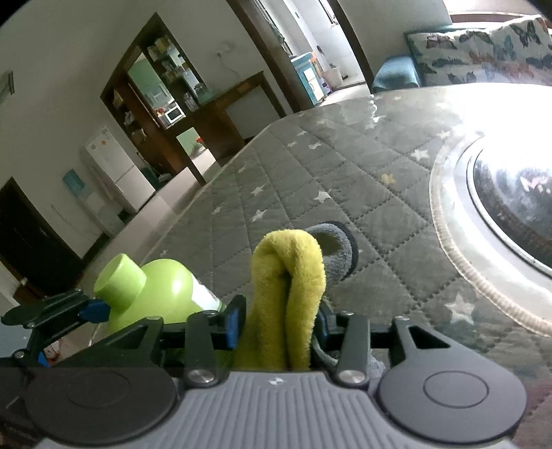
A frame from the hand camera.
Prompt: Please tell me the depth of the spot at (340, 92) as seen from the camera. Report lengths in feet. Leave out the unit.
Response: 10

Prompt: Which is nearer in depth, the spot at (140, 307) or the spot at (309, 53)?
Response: spot at (140, 307)

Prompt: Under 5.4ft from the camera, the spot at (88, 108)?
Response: No.

